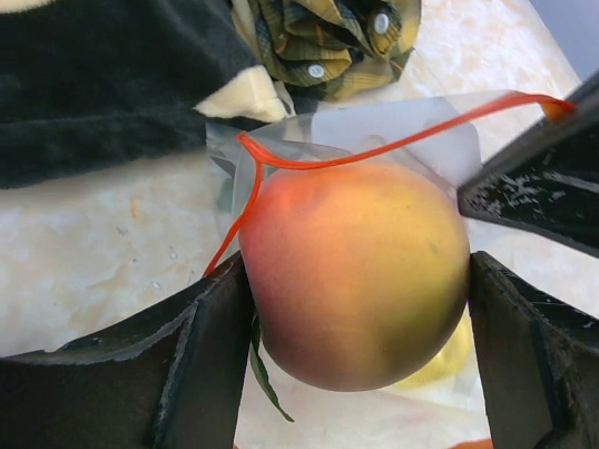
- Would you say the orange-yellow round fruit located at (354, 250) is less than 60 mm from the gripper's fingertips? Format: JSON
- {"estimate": true}
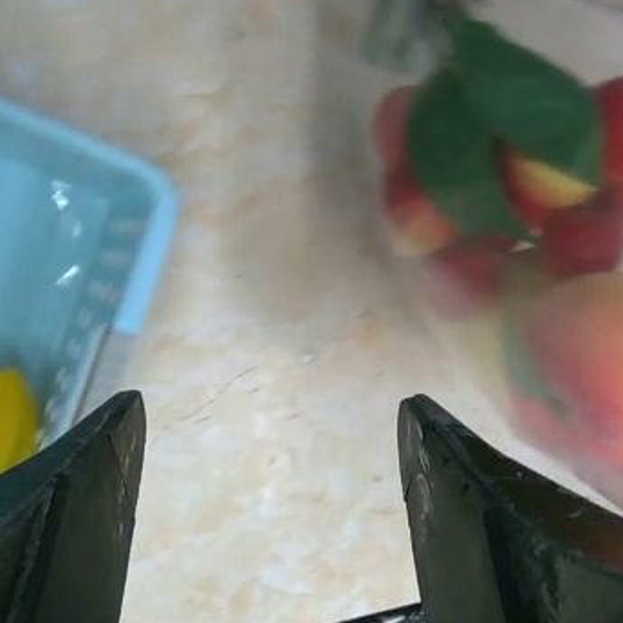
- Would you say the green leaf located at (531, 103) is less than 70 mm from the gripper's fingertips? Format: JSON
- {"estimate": false}
